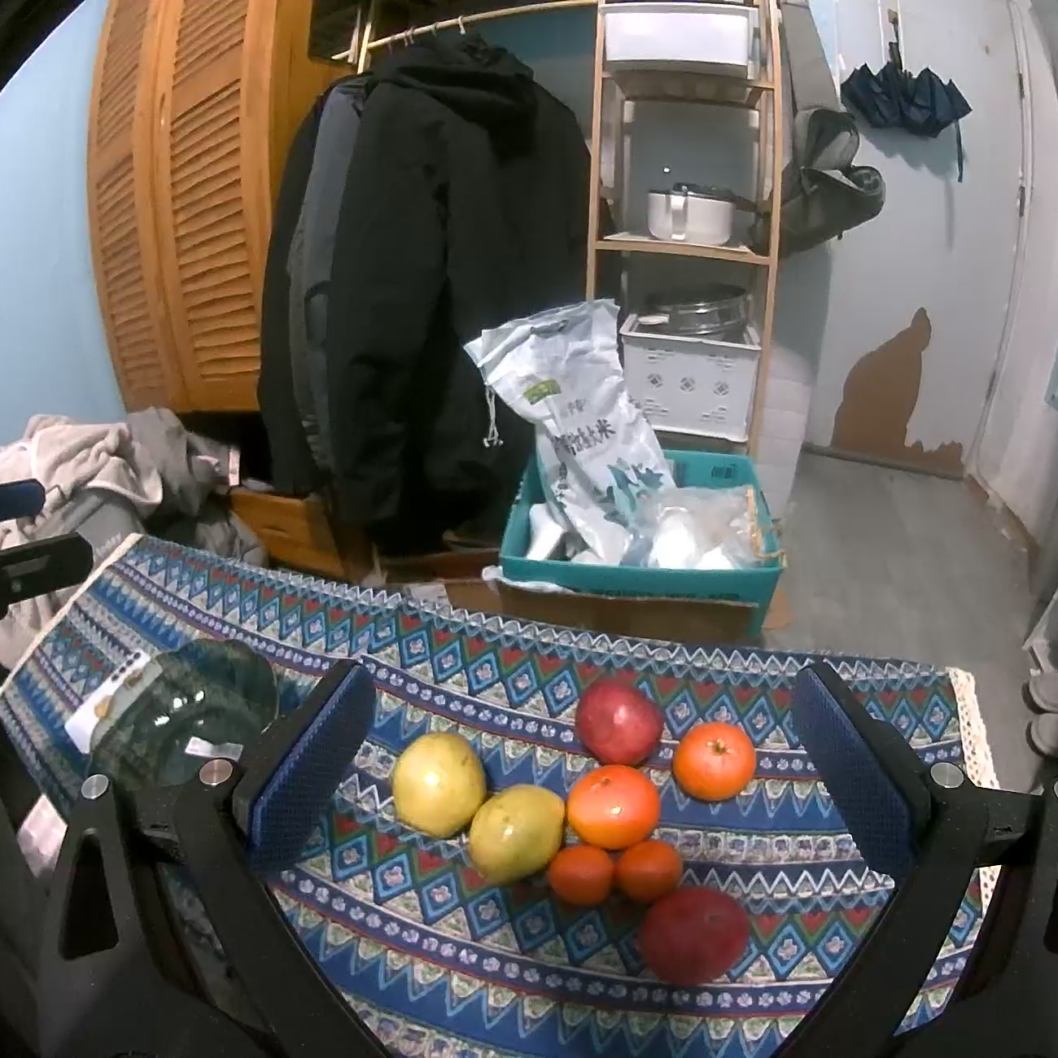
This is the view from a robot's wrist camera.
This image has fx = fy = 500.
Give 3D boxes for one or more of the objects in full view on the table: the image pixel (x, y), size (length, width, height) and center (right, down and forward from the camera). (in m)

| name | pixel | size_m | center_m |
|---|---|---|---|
| yellow pear | [518, 832] | [0.076, 0.053, 0.055] | [-0.011, 0.213, 0.299] |
| orange fruit | [611, 806] | [0.058, 0.057, 0.051] | [0.054, 0.204, 0.312] |
| yellow pear | [439, 781] | [0.071, 0.059, 0.060] | [-0.068, 0.192, 0.327] |
| orange fruit | [714, 761] | [0.060, 0.049, 0.053] | [0.134, 0.184, 0.333] |

